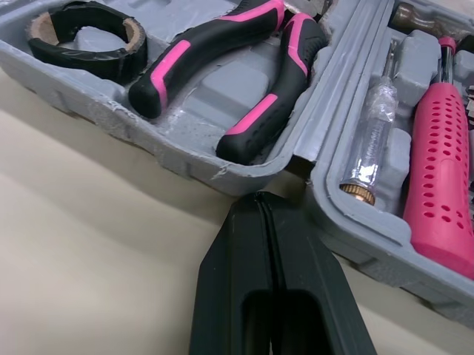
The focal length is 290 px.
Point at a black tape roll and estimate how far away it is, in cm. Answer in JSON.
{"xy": [85, 33], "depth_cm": 12.0}
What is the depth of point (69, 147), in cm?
10.4
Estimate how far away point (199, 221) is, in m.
0.097
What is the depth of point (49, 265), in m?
0.082
